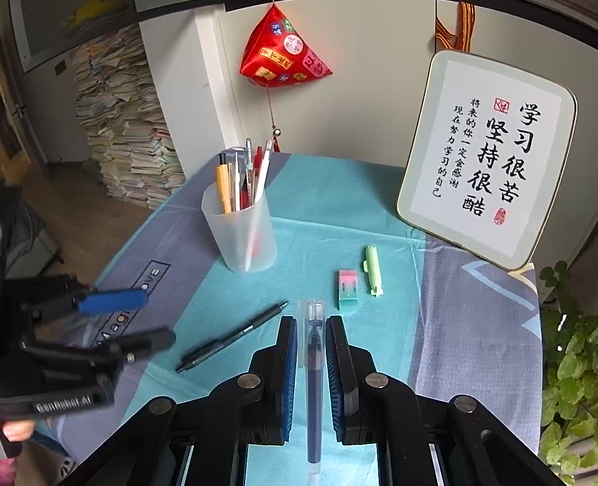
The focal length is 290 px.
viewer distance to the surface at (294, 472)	19 centimeters
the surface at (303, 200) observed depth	44 centimeters
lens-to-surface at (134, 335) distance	16 centimeters
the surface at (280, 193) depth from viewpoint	46 centimeters
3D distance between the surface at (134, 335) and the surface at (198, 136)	78 centimeters
